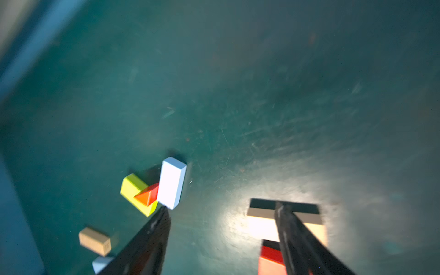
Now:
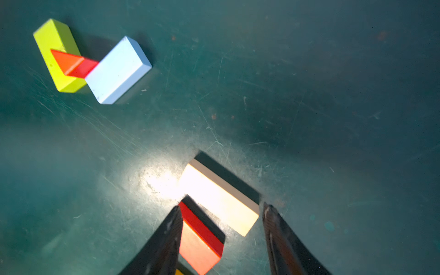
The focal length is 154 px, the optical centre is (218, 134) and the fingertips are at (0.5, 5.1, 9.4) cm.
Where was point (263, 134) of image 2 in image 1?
[283, 159]
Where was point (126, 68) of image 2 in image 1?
[174, 176]
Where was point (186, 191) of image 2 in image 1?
[259, 236]
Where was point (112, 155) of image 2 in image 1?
[197, 237]
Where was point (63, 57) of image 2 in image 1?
[142, 196]
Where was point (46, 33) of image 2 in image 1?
[126, 187]
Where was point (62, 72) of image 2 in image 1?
[145, 205]
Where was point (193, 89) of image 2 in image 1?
[218, 161]
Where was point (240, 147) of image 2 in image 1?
[275, 178]
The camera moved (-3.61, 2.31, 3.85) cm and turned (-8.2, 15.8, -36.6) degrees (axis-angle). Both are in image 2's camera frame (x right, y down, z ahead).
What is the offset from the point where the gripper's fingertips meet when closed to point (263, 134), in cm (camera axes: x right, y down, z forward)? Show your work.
In image 1: (283, 159)
Lens distortion: small
With the camera's turn undone = (283, 159) rotated by (8.2, -15.8, 36.6) degrees = (220, 156)
Shift in x = 220 − 263 = -43 px
Pixels from centre = 220 − 218 = 2 px
Depth = (focal length × move right − pixels from centre × move ahead) ÷ shift = (154 × (-3.61) − 2 × 3.85) ÷ (-43) = (-555.94 − 7.7) ÷ (-43) = -563.64 ÷ (-43) = 13.1 cm
Right of the camera = (x − centre x) × depth ÷ focal length = (263 − 218) × 13.1 ÷ 154 = 3.8 cm
Down from the camera = (y − centre y) × depth ÷ focal length = (134 − 134) × 13.1 ÷ 154 = 0.0 cm
From the fingertips = (right, down, depth) − fingertips = (3.8, 0.0, 13.1) − (0.5, 5.1, 9.4) = (3.3, -5.1, 3.7) cm
Between the fingers? no
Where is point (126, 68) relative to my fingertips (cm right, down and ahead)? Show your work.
In image 1: (174, 176)
Lens distortion: small, but non-square pixels can throw off triangulation
Depth ≈ 14.0 cm
Right of the camera ≈ -8.3 cm
Down from the camera ≈ -5.6 cm
From the fingertips = (right, down, depth) − fingertips = (-8.3, -5.6, 14.0) − (0.5, 5.1, 9.4) = (-8.8, -10.7, 4.6) cm
Between the fingers? no
